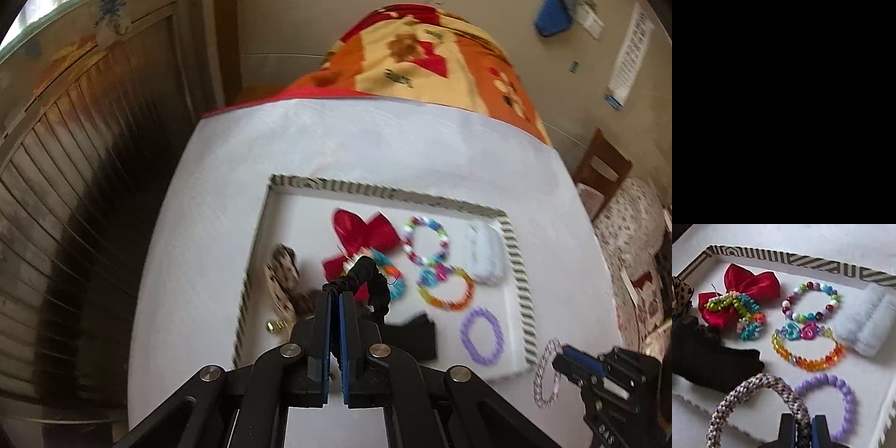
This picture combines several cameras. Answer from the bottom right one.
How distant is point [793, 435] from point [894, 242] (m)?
~0.329 m.
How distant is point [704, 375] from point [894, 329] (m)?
~0.209 m.
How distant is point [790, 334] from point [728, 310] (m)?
~0.080 m.
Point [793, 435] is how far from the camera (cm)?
~10.3 cm.
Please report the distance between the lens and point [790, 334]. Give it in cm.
~29.7 cm.
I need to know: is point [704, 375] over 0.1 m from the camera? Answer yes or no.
Yes.
